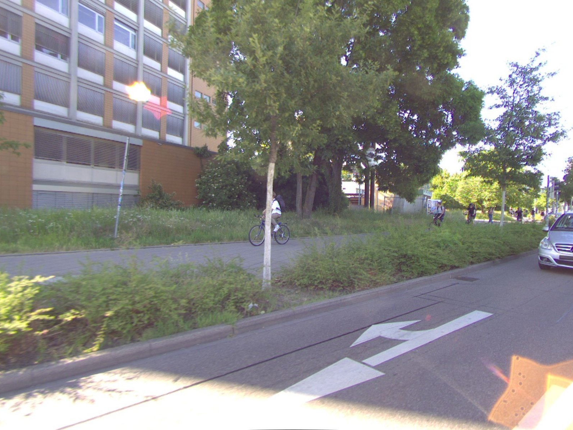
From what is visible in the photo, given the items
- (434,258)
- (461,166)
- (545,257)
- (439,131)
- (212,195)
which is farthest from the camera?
(212,195)

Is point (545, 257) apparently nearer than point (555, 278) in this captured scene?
No

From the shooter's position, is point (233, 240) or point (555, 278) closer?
point (555, 278)

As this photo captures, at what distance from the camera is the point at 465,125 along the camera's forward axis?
14.4 metres

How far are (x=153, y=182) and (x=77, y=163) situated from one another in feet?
15.3

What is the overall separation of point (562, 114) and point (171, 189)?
20688mm

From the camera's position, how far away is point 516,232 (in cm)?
1349

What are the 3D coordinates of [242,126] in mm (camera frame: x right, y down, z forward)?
(-691, -1328, 5563)

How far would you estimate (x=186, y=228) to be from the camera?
39.3 feet

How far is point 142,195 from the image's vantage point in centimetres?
2167

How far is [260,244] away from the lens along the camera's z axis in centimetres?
1158

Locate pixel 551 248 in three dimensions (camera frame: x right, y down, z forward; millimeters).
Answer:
(6866, 837, 9051)

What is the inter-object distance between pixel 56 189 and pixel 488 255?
18.7 m

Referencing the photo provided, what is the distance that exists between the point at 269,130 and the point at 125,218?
7745 millimetres

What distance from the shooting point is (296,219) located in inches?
701

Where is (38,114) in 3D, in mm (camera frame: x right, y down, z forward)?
(-11407, -4455, 16609)

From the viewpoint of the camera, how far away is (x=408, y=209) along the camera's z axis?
94.3 ft

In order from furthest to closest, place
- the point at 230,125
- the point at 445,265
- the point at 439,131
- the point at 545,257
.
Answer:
the point at 439,131 > the point at 545,257 > the point at 445,265 > the point at 230,125

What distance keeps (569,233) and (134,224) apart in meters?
12.4

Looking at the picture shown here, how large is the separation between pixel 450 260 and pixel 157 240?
8.20 m

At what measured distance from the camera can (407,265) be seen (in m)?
7.95

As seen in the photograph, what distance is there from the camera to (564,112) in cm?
1173

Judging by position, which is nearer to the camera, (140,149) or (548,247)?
(548,247)
